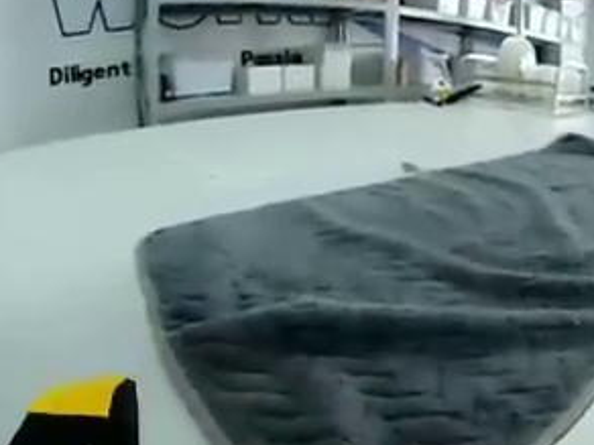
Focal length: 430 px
<question>Compute the depth of the spot at 216,340 in camera coordinates.</question>
<answer>22.0 cm</answer>
<question>Depth of the spot at 377,230 from the viewer?</question>
<answer>34.9 cm</answer>
<question>Work out how far the spot at 344,147 is from the camera's viewpoint.</question>
<answer>70.9 cm</answer>
<question>Which is nearer in depth, the spot at 243,41 or the spot at 180,383?</question>
<answer>The spot at 180,383</answer>
<question>distance from the spot at 320,15 to the spot at 344,147?</question>
<answer>262.4 cm</answer>
<question>Checking: how far is the spot at 320,15 from my camera right now?</question>
<answer>292.8 cm</answer>
